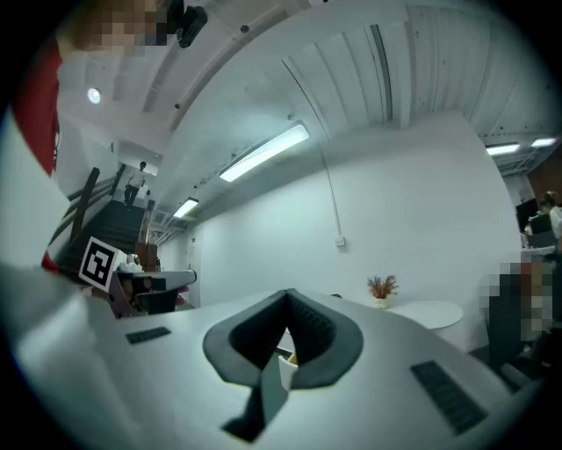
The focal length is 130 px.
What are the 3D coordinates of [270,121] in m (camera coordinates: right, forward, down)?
(-0.160, 1.357, -1.198)

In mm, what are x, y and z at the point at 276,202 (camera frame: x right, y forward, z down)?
(-116, 1882, -281)

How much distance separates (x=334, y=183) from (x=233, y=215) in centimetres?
188.0

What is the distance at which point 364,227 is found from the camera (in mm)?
1148

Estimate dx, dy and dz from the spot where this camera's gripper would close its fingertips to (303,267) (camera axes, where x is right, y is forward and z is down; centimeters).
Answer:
(21.6, 129.4, 44.5)

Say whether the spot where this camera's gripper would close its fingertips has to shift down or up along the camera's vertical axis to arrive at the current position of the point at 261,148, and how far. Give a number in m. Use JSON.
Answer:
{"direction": "up", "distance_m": 0.827}

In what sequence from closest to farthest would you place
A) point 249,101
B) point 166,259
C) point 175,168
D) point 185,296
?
point 249,101 → point 175,168 → point 185,296 → point 166,259

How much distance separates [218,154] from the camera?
5.784 ft

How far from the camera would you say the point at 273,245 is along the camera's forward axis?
67.35 inches

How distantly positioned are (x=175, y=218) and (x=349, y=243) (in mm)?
4649

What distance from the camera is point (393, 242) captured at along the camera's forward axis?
0.966m

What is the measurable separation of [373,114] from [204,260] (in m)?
4.003

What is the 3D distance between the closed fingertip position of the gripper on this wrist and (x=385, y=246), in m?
1.282

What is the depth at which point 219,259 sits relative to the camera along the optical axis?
2.374 m

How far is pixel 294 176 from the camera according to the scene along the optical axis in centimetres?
181.8

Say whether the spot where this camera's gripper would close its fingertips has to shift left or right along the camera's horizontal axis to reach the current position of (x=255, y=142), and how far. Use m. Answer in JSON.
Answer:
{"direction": "left", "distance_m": 0.396}

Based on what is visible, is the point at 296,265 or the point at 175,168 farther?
the point at 175,168

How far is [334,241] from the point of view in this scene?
128.6 centimetres

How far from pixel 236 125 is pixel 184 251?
4.171m

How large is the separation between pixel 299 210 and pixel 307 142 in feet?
3.223

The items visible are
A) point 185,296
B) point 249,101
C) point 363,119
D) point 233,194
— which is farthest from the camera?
point 185,296

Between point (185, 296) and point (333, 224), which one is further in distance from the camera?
point (185, 296)

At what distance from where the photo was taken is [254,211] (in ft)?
6.933

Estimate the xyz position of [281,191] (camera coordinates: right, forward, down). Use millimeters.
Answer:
(-41, 1883, -448)

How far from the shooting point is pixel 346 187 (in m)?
1.345

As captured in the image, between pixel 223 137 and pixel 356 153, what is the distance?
1.694 metres
